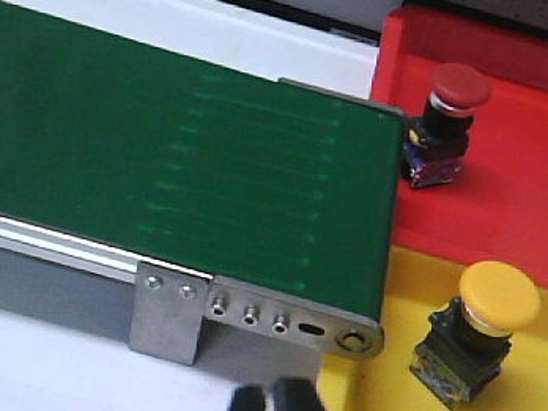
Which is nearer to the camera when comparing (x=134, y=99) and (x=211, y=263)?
(x=211, y=263)

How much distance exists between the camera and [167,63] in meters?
0.435

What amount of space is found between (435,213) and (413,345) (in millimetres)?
106

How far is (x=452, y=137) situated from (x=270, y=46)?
0.582 feet

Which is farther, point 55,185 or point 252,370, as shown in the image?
point 252,370

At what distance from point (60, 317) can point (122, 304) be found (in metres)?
0.032

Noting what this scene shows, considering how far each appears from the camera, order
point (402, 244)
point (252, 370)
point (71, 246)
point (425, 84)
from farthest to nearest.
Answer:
point (425, 84) → point (402, 244) → point (252, 370) → point (71, 246)

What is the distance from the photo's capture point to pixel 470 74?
1.554 feet

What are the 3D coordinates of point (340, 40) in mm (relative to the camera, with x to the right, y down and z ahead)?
(52, -130, 615)

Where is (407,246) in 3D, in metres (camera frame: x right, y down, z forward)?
(0.074, 0.023, 0.431)

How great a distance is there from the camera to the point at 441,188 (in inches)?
20.17

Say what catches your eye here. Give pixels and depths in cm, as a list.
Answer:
- red button (446,114): 46.8 cm
- yellow button (484,326): 35.1 cm

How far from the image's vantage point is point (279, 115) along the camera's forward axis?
423mm

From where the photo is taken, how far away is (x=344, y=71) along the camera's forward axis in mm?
590

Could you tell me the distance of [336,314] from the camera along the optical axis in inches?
13.37

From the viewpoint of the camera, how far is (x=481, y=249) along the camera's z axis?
0.479m

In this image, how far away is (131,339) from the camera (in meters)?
0.381

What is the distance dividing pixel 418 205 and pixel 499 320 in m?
0.159
